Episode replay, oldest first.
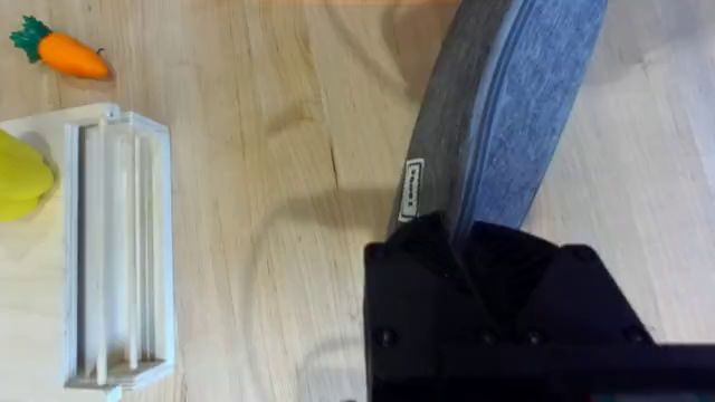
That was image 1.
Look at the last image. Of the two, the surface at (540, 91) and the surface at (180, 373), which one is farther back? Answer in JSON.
{"result": "surface at (180, 373)"}

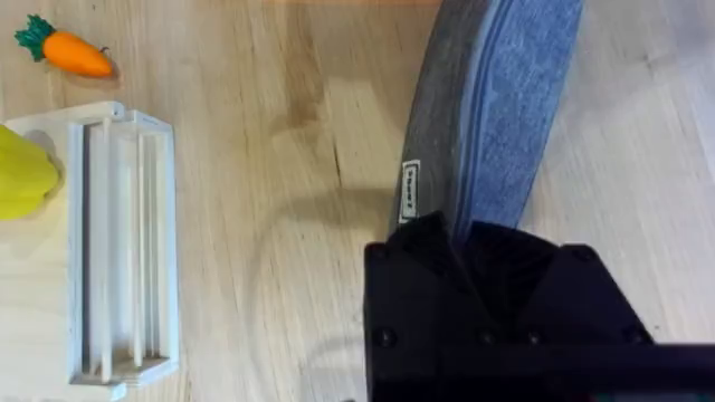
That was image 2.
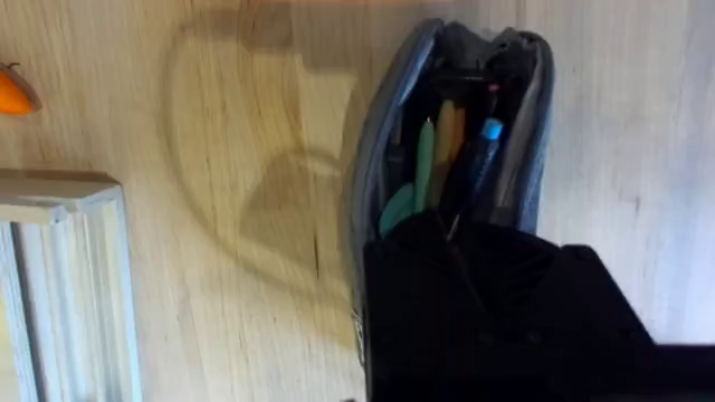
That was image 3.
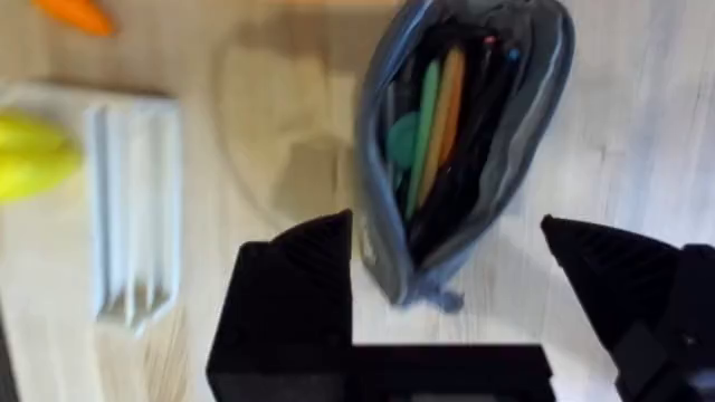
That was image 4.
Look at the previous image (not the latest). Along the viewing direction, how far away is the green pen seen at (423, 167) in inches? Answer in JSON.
{"result_in": 8.6}

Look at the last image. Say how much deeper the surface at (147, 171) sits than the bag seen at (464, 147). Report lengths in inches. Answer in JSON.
{"result_in": 1.7}

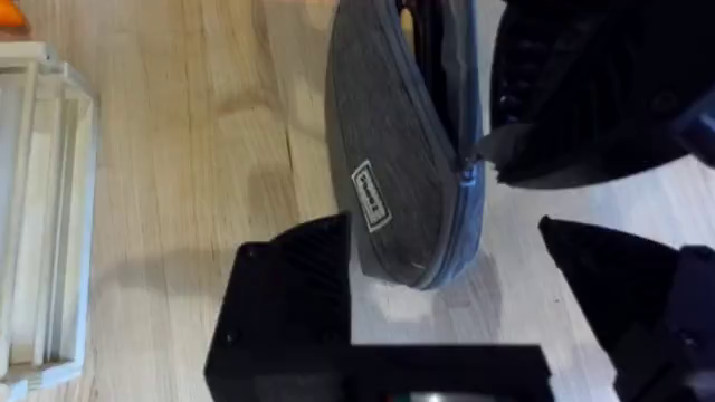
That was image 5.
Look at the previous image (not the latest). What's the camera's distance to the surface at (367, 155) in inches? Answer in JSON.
{"result_in": 9.3}

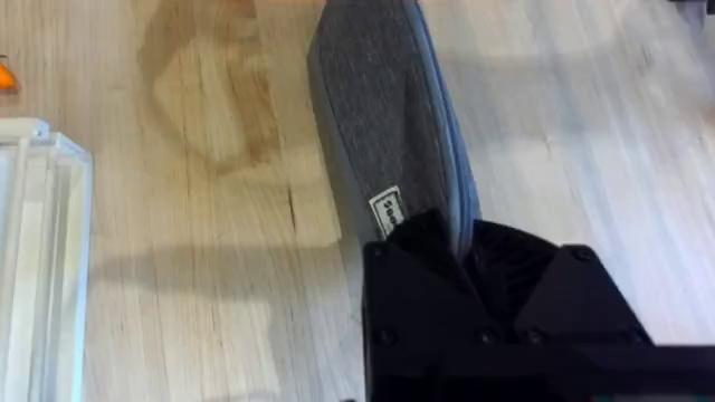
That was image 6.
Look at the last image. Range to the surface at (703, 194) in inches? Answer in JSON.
{"result_in": 13.8}

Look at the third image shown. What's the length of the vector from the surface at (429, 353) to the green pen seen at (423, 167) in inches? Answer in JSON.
{"result_in": 5.3}

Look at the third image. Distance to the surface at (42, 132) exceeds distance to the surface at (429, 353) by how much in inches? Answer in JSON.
{"result_in": 6.5}

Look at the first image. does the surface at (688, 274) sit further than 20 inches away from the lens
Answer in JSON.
{"result": false}

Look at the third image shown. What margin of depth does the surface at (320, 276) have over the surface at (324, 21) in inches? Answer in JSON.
{"result_in": 1.5}

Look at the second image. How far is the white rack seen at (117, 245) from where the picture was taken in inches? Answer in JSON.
{"result_in": 11.2}

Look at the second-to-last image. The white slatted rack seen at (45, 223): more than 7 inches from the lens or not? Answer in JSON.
{"result": true}

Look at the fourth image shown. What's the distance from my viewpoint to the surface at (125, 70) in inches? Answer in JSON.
{"result_in": 12.4}

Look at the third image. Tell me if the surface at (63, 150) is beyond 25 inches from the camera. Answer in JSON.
{"result": false}

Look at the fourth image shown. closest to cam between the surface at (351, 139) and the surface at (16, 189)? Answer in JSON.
{"result": "surface at (16, 189)"}

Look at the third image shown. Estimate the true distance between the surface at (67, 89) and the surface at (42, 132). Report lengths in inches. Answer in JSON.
{"result_in": 1.3}

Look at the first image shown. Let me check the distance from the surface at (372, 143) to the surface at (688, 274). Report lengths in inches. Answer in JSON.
{"result_in": 8.5}

